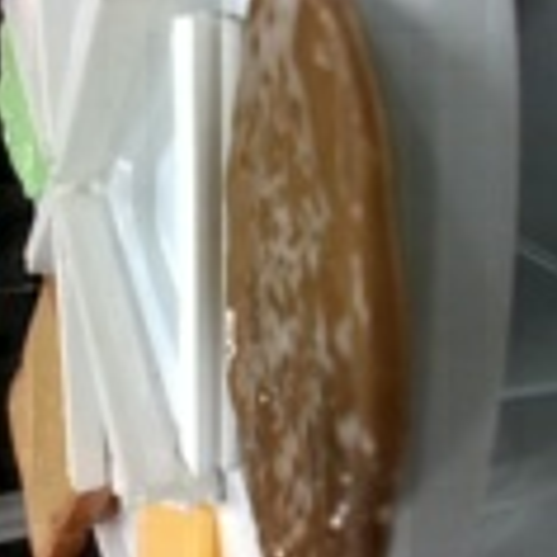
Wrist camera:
closest between the point at (276,299) and the point at (356,148):
The point at (356,148)
closest between the point at (200,488) and the point at (446,167):
The point at (446,167)
the patty @ (313,304) camera range:
0.065 m
Euclidean the patty @ (313,304)–the point at (356,148):
0.018 m
the point at (469,323) depth (from camera):
0.073 m
distance camera to the point at (290,153):
0.072 m
lens-to-point at (290,408) distance:
0.079 m
